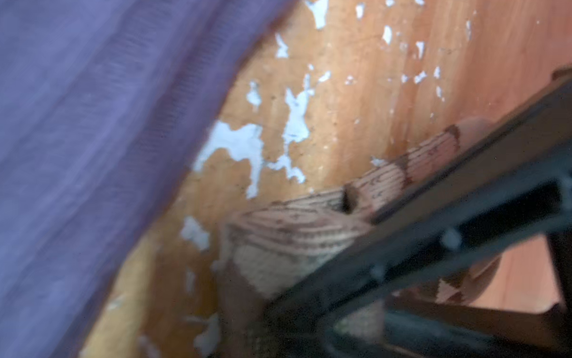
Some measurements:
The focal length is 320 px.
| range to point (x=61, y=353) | 6 centimetres |
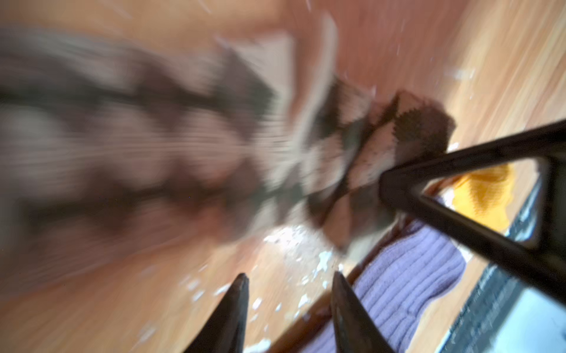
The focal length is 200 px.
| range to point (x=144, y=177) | 9 centimetres |
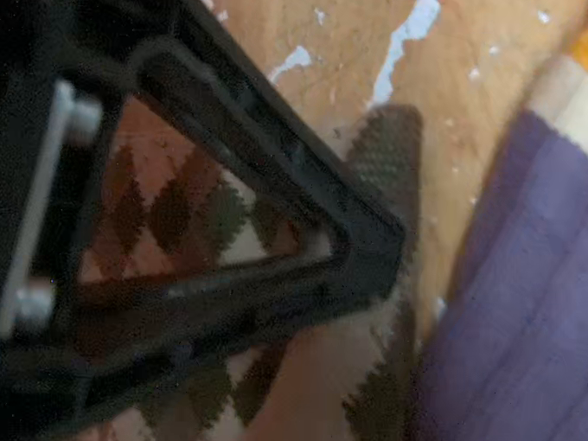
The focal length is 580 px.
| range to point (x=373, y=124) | 13 centimetres |
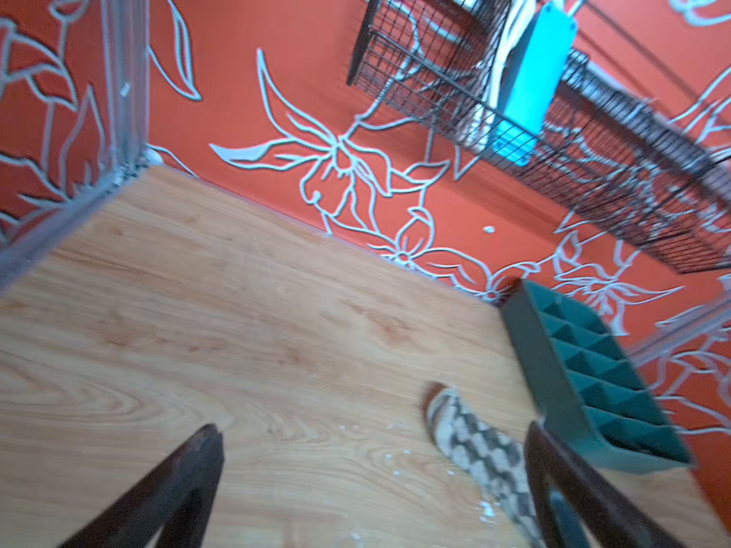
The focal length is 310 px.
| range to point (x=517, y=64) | 33 centimetres |
